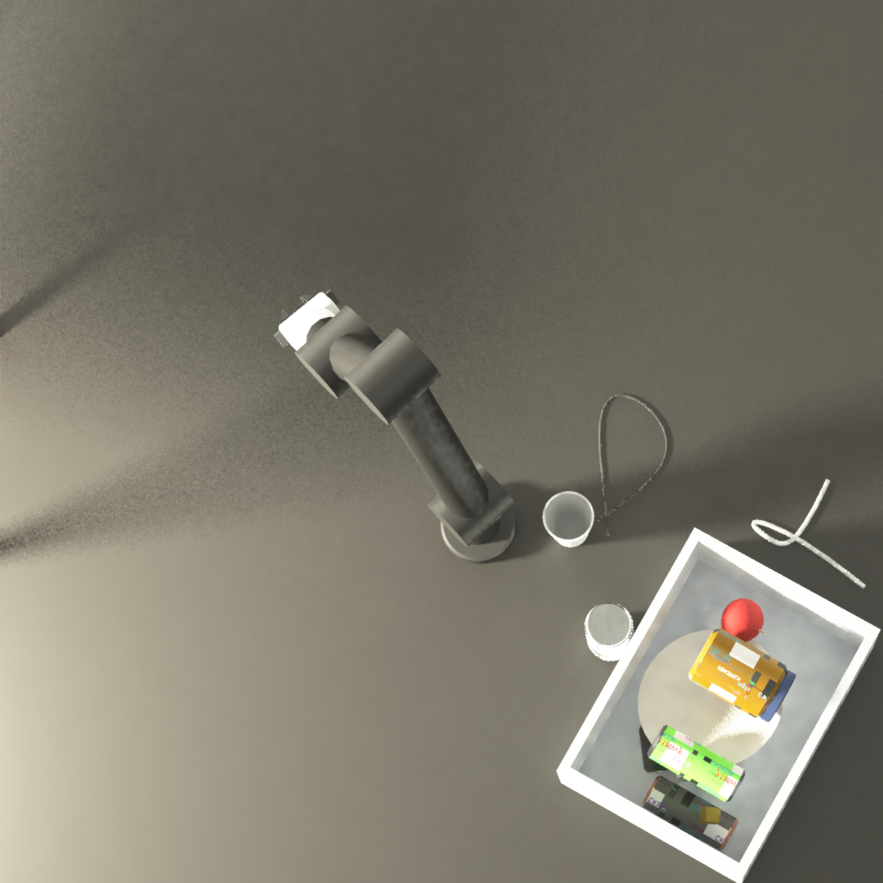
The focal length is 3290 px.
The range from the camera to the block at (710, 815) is 471 cm.
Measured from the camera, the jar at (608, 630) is 472 cm away.
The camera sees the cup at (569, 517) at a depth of 489 cm.
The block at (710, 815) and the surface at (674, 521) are 45 cm apart.
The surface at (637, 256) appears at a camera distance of 497 cm.
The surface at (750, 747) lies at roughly 468 cm from the camera.
